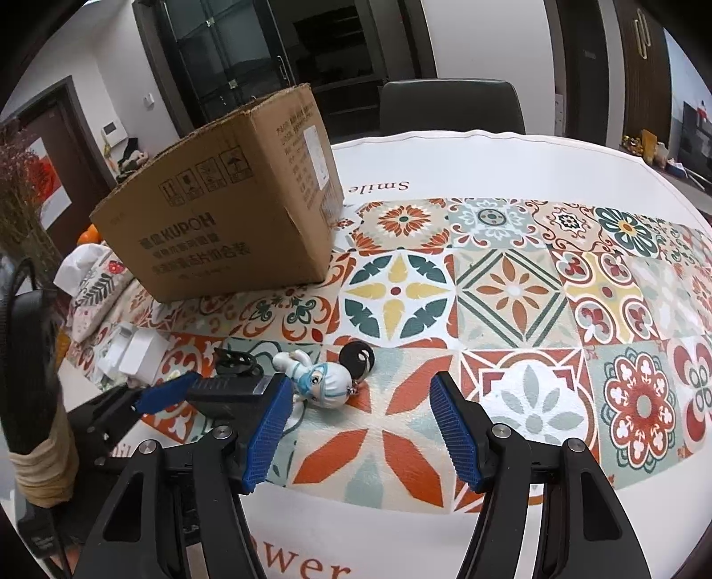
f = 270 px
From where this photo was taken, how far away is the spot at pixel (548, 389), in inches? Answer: About 5.1 inches.
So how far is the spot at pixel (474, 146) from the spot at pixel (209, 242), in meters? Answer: About 0.424 meters.
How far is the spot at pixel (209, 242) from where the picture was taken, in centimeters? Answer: About 19.3 centimeters.
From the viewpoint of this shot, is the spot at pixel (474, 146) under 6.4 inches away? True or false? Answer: False.
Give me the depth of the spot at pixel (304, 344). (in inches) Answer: About 7.5 inches.
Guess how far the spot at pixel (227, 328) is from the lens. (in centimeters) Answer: About 22.1 centimeters.
